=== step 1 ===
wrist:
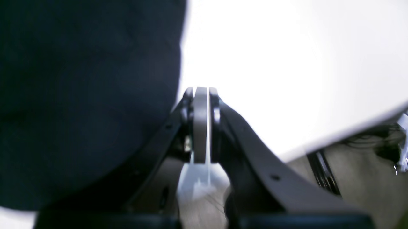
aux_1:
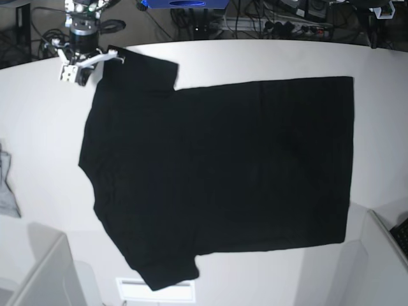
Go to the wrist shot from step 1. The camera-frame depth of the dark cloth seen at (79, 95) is 175 mm.
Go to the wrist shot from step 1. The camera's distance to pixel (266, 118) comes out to 197 mm.
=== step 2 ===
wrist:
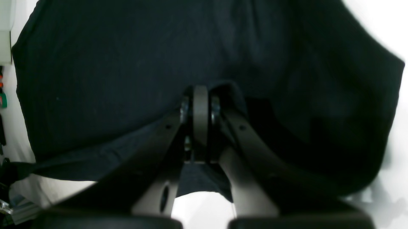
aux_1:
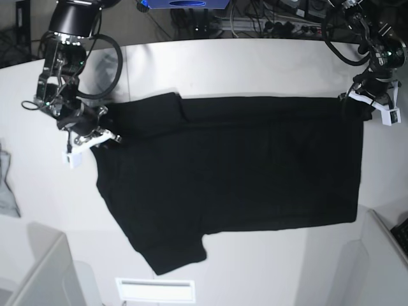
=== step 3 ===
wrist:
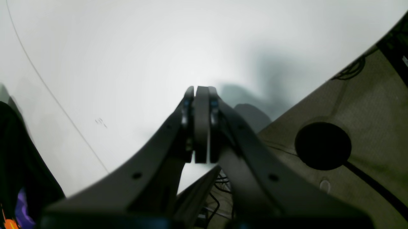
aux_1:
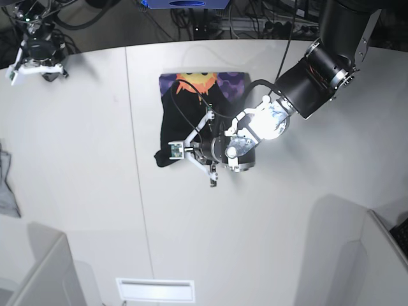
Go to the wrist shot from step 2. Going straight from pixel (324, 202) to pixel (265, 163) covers 20 mm.
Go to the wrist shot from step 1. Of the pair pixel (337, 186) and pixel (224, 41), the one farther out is pixel (337, 186).
